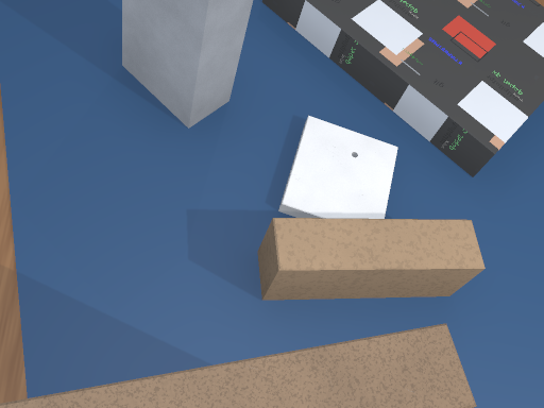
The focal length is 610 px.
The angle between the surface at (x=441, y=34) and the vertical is 90 degrees.
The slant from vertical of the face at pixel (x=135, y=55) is 0 degrees.
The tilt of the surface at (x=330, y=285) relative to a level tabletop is 90 degrees.
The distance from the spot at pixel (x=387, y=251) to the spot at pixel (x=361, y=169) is 8.4 centimetres.
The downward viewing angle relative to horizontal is 58 degrees.
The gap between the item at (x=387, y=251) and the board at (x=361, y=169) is 0.5 centimetres.
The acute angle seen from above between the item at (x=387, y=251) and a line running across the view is 6 degrees.
